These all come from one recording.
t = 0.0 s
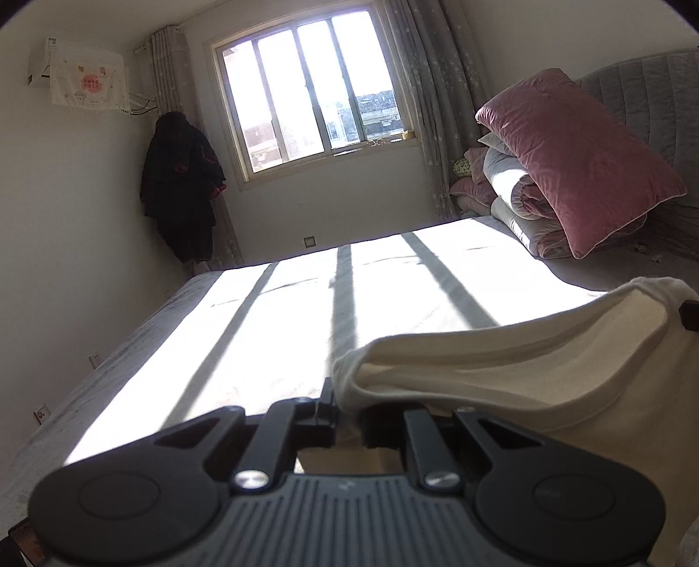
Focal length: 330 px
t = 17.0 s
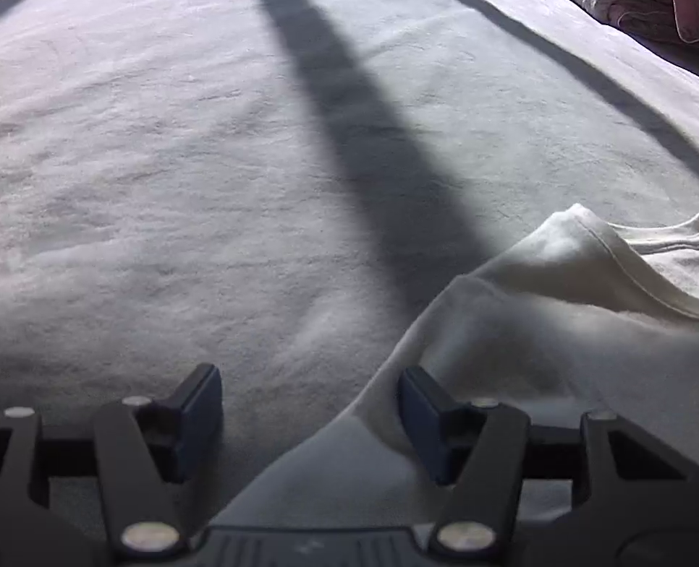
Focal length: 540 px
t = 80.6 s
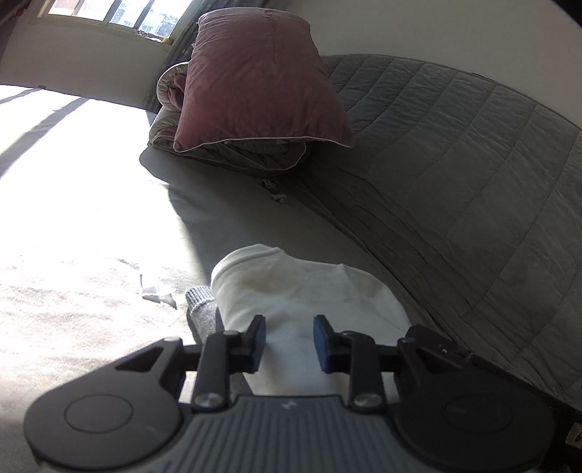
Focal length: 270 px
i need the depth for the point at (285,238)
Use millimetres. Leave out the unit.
481
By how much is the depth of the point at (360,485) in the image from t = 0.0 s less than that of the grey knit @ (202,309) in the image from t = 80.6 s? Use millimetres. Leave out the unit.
163
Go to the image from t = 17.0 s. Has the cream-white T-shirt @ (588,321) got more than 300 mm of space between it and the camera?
No
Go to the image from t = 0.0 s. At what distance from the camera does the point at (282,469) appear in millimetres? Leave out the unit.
66
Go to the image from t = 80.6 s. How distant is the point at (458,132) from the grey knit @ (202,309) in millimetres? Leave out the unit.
700
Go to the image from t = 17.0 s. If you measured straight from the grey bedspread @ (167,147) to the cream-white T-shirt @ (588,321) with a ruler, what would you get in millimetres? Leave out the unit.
211
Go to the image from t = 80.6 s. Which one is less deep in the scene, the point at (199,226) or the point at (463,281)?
point at (199,226)
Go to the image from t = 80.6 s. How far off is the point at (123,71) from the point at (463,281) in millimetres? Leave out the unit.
2440
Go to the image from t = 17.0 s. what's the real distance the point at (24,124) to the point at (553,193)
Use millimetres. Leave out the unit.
296
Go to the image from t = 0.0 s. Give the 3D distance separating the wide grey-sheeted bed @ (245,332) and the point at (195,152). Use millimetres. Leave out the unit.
1832
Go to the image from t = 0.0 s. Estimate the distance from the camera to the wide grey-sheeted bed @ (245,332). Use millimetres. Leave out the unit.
879
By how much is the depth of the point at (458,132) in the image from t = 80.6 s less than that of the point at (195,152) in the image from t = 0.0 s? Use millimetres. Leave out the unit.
1460
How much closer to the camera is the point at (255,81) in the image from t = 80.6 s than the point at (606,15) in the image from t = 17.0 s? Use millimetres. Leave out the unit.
311
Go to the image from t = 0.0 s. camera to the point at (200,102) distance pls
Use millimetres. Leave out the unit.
2072
